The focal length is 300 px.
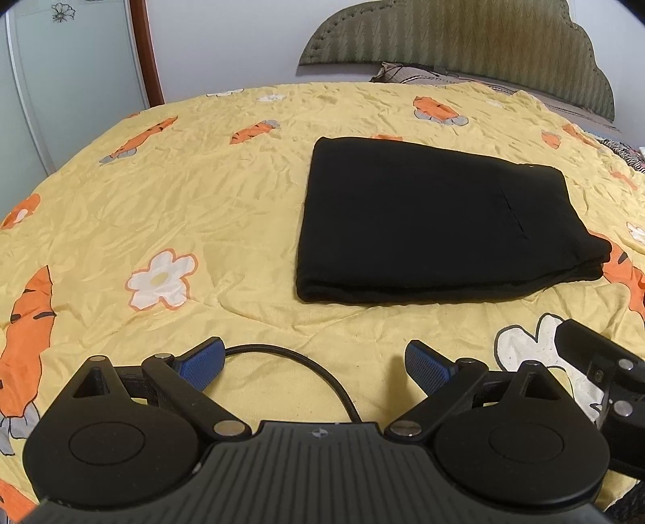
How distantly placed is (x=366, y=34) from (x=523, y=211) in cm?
128.0

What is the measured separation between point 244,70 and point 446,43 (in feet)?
3.164

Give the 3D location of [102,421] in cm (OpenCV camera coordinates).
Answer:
(-5.2, 3.6, 5.2)

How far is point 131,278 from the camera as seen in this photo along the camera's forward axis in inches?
8.24

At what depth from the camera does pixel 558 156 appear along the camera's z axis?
37.6cm

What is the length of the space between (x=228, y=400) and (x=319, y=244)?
11.6 centimetres

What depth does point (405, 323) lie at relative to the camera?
174mm

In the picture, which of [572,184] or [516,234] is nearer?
[516,234]

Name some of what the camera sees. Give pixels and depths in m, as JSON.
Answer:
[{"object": "yellow bedspread", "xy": [182, 194], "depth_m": 0.295}, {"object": "pants", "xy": [440, 222], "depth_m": 0.214}]

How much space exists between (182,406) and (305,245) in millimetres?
150

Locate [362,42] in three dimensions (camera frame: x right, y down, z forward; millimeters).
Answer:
(193, -1016, 1054)

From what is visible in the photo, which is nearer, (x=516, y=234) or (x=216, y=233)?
(x=516, y=234)

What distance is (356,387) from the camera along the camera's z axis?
0.487 ft

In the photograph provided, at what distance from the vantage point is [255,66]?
1.152 meters

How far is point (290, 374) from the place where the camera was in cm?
15.6

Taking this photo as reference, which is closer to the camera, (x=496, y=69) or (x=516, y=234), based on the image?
(x=516, y=234)

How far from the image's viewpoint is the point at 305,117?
0.451 m

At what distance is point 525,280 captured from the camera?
174mm
